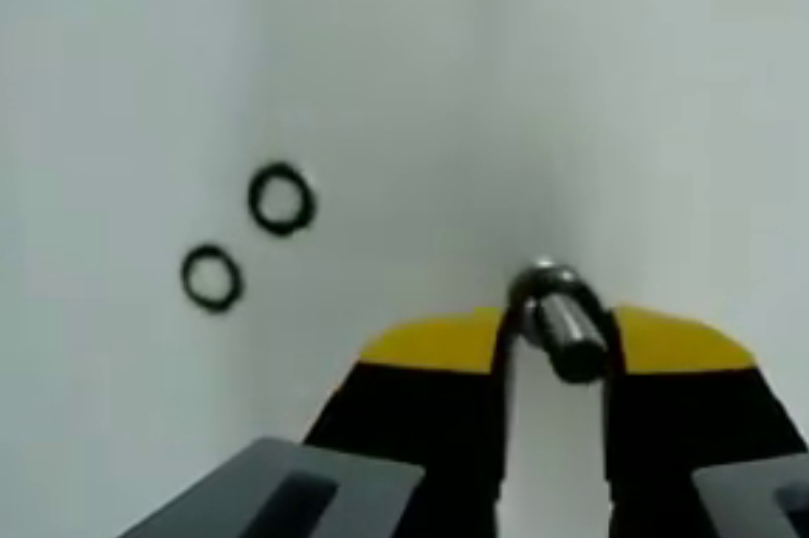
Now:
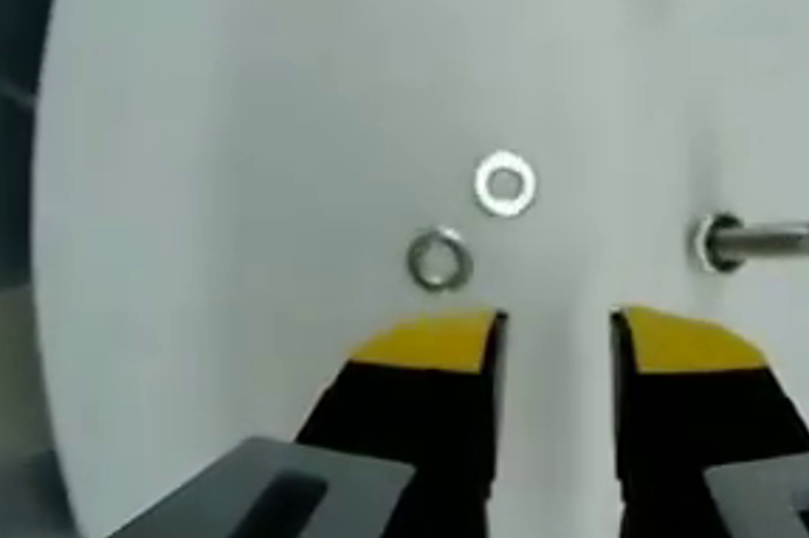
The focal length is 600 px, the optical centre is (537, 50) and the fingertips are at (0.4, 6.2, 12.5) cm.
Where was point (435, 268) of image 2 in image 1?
[209, 279]
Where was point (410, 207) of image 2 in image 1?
[189, 207]
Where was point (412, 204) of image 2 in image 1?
[191, 204]
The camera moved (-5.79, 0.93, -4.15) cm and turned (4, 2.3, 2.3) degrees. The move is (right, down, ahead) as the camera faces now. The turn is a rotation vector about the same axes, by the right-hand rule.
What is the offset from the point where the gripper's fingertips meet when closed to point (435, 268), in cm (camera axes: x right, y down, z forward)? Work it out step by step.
Same point in image 1: (209, 279)
Lens distortion: too large to triangulate
Depth ≈ 16.6 cm
Right of the camera ≈ -3.0 cm
Down from the camera ≈ 6.4 cm
Offset = (right, down, depth) - fingertips = (-3.0, 6.4, 16.6) - (0.4, 6.2, 12.5) = (-3.4, 0.2, 4.1) cm
Between the fingers? no
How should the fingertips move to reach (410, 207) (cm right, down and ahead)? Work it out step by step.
Same point in image 1: (189, 207)
Lens distortion: too large to triangulate
Depth ≈ 17.0 cm
Right of the camera ≈ -3.8 cm
Down from the camera ≈ 4.6 cm
Offset = (right, down, depth) - fingertips = (-3.8, 4.6, 17.0) - (0.4, 6.2, 12.5) = (-4.2, -1.6, 4.5) cm
Between the fingers? no
